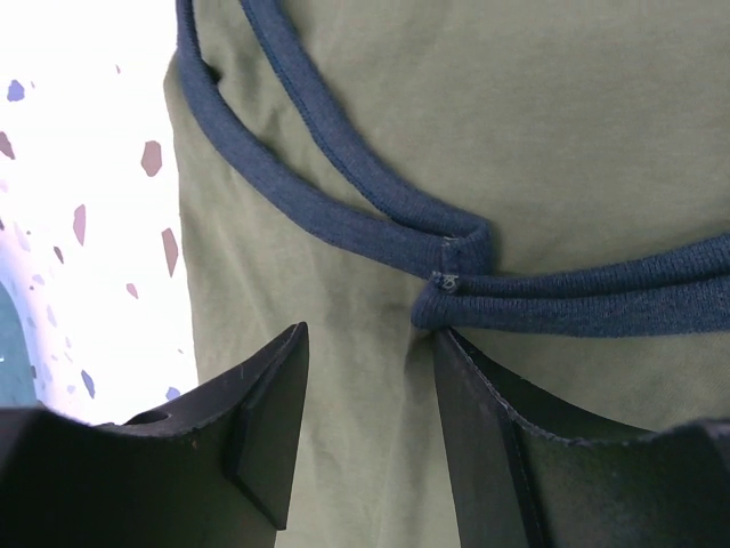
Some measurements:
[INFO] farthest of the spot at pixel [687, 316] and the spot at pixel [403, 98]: spot at pixel [403, 98]
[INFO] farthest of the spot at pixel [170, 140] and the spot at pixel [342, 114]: spot at pixel [170, 140]
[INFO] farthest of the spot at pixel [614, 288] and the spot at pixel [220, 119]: spot at pixel [220, 119]
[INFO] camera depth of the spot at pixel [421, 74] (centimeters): 14
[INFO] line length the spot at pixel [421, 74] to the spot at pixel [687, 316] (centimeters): 10
